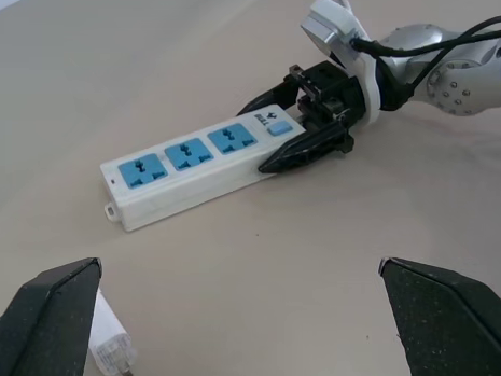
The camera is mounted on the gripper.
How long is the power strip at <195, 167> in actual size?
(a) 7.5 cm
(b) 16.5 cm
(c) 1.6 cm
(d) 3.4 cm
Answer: (b)
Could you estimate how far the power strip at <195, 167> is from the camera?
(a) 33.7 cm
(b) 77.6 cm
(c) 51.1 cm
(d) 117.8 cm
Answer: (a)
